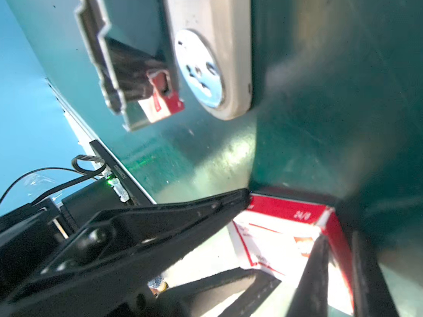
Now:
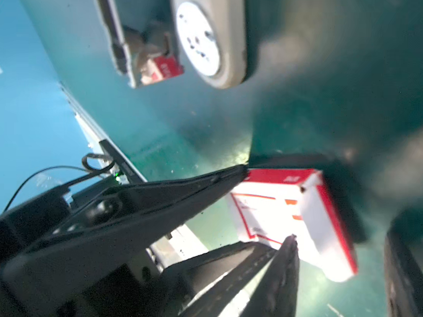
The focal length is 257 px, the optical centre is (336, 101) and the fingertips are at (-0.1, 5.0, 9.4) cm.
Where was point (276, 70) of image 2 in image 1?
[285, 105]
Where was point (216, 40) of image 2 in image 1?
[219, 73]
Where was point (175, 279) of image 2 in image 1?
[172, 306]
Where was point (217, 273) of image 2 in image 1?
[216, 301]
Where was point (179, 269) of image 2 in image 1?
[176, 296]
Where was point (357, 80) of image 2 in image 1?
[378, 131]
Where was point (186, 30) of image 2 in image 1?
[185, 57]
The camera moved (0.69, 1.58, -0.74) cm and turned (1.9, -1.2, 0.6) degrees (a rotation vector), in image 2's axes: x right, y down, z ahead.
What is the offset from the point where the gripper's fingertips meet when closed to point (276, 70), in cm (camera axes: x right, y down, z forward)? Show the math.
Same point in image 1: (285, 105)
Lens distortion: small
Corrected for the turn = (285, 105) rotated by (-1.9, 1.2, -0.6) degrees = (291, 114)
Disparity in y = 114 - 70 = 44 px
Pixels from centre = 114 - 101 = 13 px
Depth = (focal length * move down - pixels from centre * move ahead) / disparity = (257 * 1.58 - 13 * (-0.74)) / 44 = (406.06 - (-9.62)) / 44 = 415.68 / 44 = 9.4 cm
Right of the camera = (x - centre x) * depth / focal length = (276 - 336) * 9.4 / 257 = -2.2 cm
Down from the camera = (y - centre y) * depth / focal length = (70 - 101) * 9.4 / 257 = -1.1 cm
Offset = (right, down, depth) - fingertips = (-2.2, -1.1, 9.4) - (-0.1, 5.0, 9.4) = (-2.1, -6.1, 0.0) cm
Would closing now pinch that exact spot? no
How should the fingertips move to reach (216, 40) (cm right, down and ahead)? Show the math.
Same point in image 1: (219, 73)
Lens distortion: small
Corrected for the turn = (219, 73) rotated by (-1.9, 1.2, -0.6) degrees = (226, 83)
Disparity in y = 83 - 40 = 43 px
Pixels from centre = 83 - 101 = -18 px
Depth = (focal length * move down - pixels from centre * move ahead) / disparity = (257 * 1.58 - (-18) * (-0.74)) / 43 = (406.06 - 13.32) / 43 = 392.74 / 43 = 9.1 cm
Right of the camera ~ -4.3 cm
Down from the camera ~ -2.0 cm
Offset = (right, down, depth) - fingertips = (-4.3, -2.0, 9.1) - (-0.1, 5.0, 9.4) = (-4.2, -7.0, -0.3) cm
Would closing now pinch that exact spot? no
